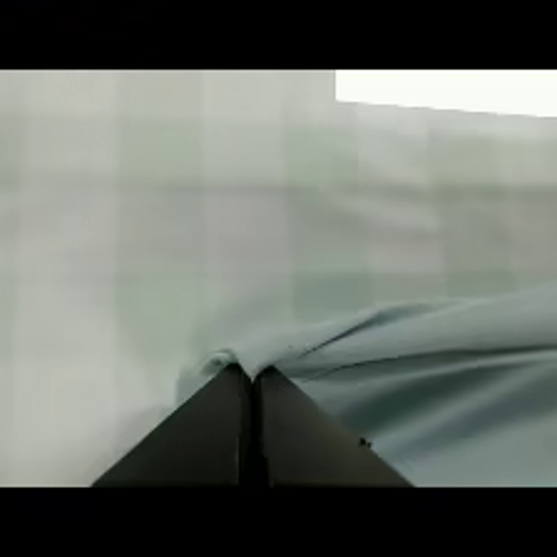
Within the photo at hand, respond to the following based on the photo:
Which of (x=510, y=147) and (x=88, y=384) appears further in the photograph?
(x=510, y=147)

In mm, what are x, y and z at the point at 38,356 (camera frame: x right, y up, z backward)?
(-89, -28, -240)

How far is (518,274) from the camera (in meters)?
0.303

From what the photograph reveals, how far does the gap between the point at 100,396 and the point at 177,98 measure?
141 mm

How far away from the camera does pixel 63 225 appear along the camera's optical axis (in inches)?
9.99

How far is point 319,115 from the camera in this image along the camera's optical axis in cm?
29.6

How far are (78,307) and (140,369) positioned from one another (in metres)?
0.036

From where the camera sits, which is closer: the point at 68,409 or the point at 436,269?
the point at 68,409

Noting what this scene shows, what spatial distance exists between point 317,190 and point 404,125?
0.213 ft

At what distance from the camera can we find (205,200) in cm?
27.1

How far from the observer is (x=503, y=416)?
0.902ft

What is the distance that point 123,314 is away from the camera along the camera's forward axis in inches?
9.88

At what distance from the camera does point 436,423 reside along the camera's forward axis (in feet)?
0.873

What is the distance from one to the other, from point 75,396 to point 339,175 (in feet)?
0.522

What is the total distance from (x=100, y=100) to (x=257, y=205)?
0.085 m

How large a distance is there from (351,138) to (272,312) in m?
0.101

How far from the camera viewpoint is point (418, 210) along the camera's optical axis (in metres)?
0.299

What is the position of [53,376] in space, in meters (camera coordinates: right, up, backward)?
(-0.082, -0.036, -0.239)

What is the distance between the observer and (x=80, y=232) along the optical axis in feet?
0.835

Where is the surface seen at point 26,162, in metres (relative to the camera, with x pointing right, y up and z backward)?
(-0.100, 0.054, -0.257)

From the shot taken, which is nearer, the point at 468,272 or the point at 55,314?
the point at 55,314
